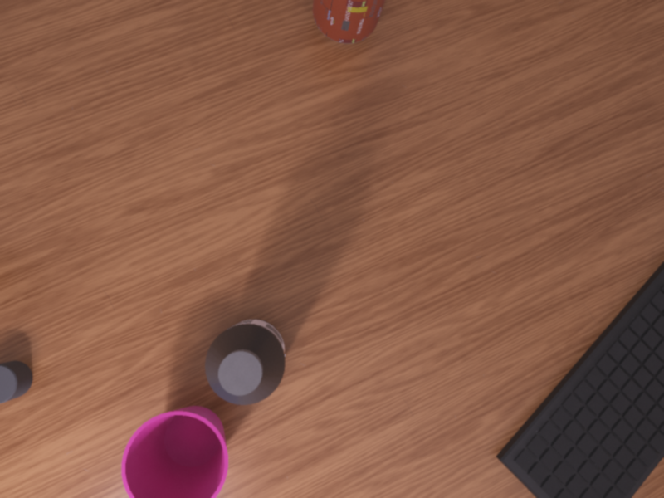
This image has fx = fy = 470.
Tell me the distance between the camera and the point at column 609, row 427. -> 19.4 in
Which sits in front relative to the camera, the point at column 642, row 286 or the cup seen at column 177, row 456? -> the cup seen at column 177, row 456
For this image, determine the depth of the bottle seen at column 246, row 362. -> 13.0 in
Estimate the distance between the camera and the point at column 256, row 73. -> 20.1 in
What's the range from the camera to the point at column 588, row 482? -> 19.1 in
